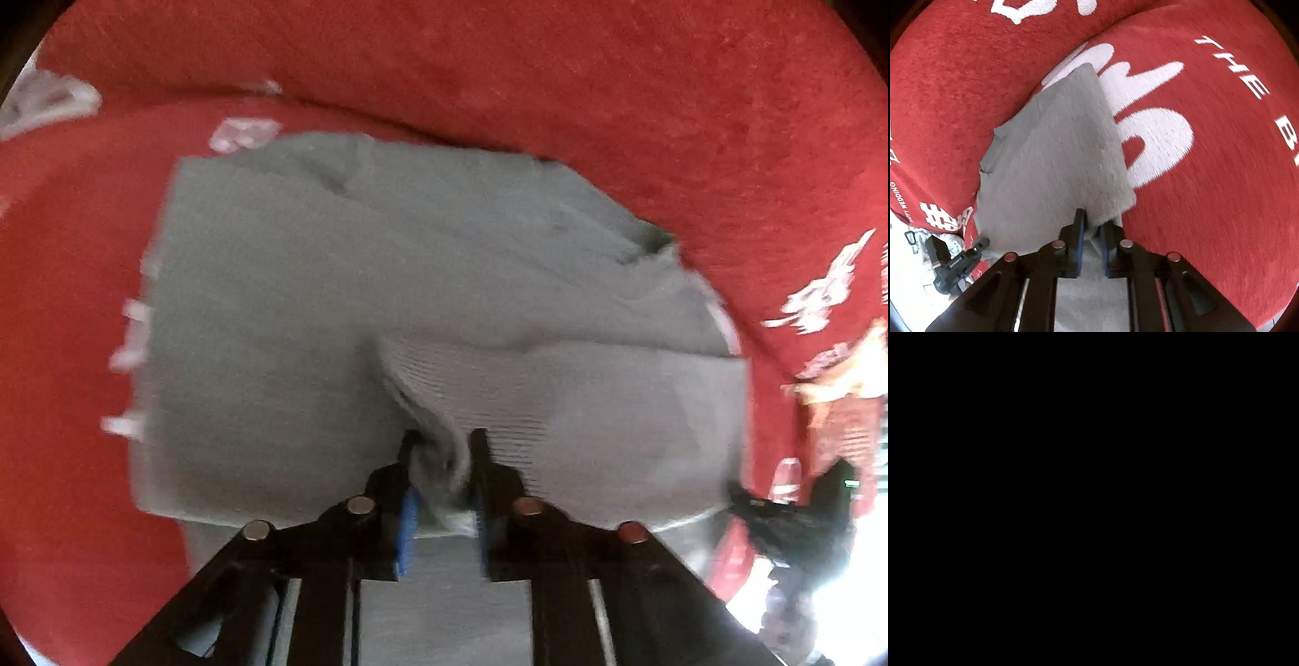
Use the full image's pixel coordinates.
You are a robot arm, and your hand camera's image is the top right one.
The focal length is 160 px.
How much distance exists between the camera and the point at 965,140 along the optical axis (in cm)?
23.4

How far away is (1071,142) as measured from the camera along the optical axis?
15.5cm

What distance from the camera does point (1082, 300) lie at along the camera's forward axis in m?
0.122

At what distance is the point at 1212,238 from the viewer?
89mm

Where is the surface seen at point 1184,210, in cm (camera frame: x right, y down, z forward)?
(7.3, 2.9, 10.5)

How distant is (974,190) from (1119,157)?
1.665ft

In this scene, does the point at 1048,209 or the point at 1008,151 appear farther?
the point at 1008,151

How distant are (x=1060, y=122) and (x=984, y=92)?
0.476ft

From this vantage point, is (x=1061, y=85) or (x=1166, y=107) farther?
(x=1061, y=85)

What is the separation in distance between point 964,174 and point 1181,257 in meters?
0.459

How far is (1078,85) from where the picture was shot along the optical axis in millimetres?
152

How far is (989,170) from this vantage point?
0.301 m

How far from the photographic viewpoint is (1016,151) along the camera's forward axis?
0.745ft

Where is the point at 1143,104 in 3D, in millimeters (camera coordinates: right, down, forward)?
(49, -64, 131)

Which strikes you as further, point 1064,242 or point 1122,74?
point 1122,74

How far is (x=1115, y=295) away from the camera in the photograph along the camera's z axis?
11.4 cm

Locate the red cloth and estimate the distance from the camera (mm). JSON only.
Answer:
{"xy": [1209, 179], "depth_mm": 96}

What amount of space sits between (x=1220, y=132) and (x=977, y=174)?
49.9 cm
